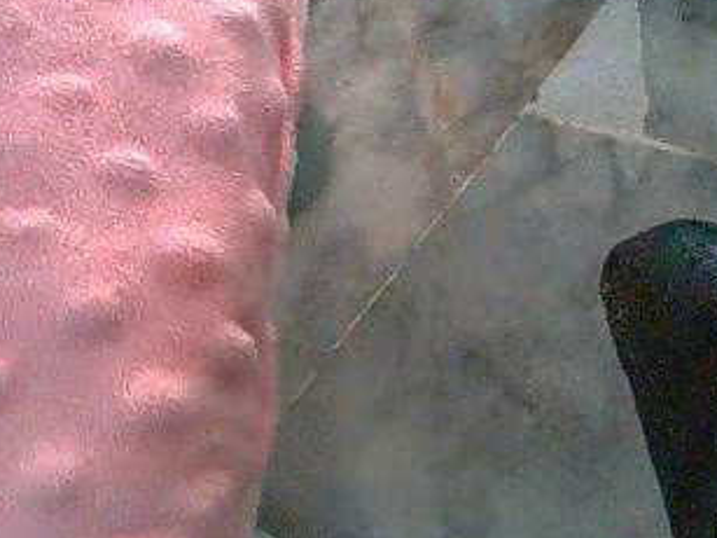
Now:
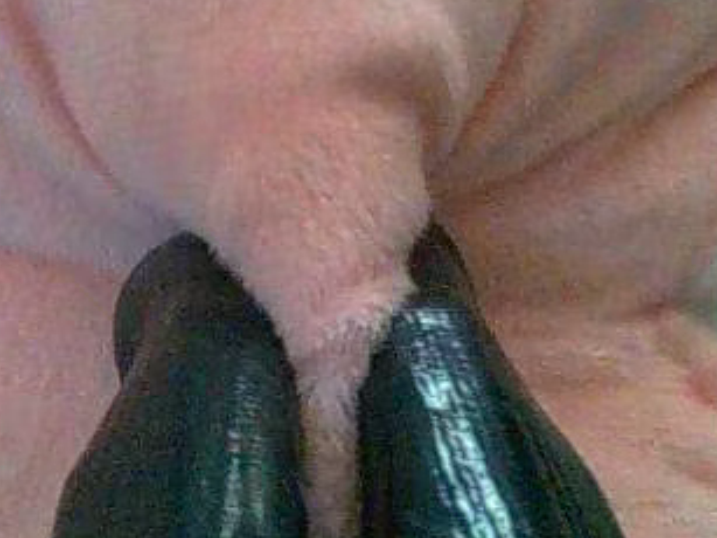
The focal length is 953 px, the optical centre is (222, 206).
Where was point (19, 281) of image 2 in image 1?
out of view
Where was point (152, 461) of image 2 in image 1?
on the gripper
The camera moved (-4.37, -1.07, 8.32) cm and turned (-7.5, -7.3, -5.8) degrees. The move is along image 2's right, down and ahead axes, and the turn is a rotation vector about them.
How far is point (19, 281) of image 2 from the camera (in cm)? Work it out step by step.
Match in image 1: out of view, so can't triangulate
Depth ≈ 11.0 cm
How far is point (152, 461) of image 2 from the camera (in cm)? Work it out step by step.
Match in image 1: it moves with the camera, so can't triangulate
Depth ≈ 6.0 cm
